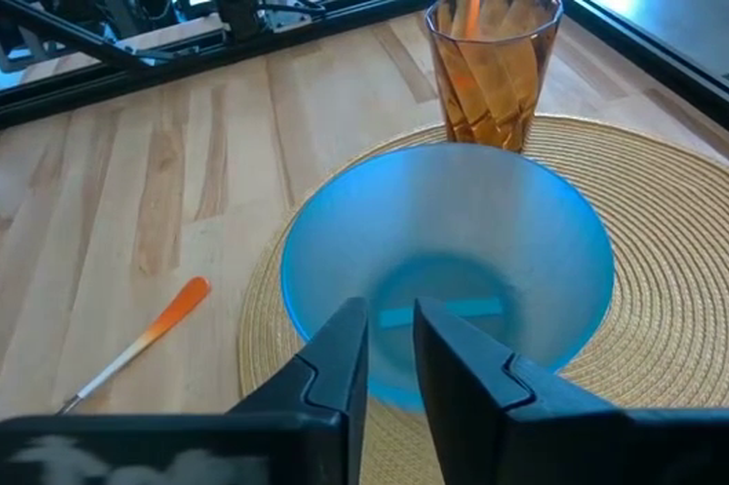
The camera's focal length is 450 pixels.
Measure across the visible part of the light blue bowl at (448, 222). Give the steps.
Actual size ≈ 16.9 cm
Edge pixels: (290, 315), (601, 222)
Size in pixels = √((601 − 290)² + (315 − 222)²) = 325 px
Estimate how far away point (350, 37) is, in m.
0.565
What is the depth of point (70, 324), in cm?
33.9
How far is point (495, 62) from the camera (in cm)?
28.5
